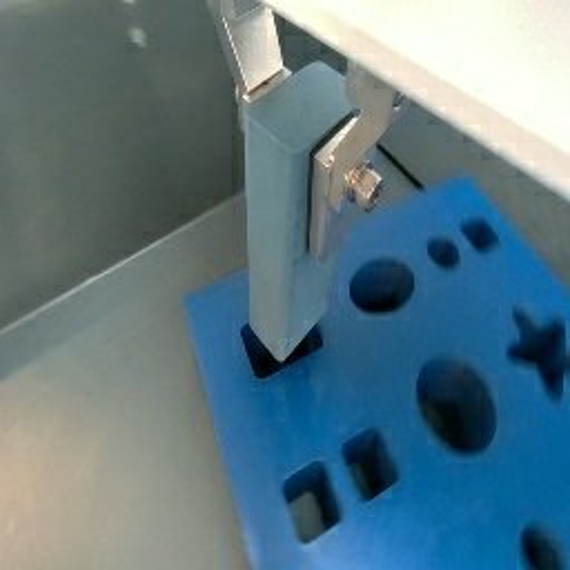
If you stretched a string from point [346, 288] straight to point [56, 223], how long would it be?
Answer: 213mm
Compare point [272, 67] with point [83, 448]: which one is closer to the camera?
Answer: point [272, 67]
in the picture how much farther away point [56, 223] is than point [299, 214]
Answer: 125mm
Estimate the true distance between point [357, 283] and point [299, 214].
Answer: 117mm
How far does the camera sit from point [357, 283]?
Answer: 236mm
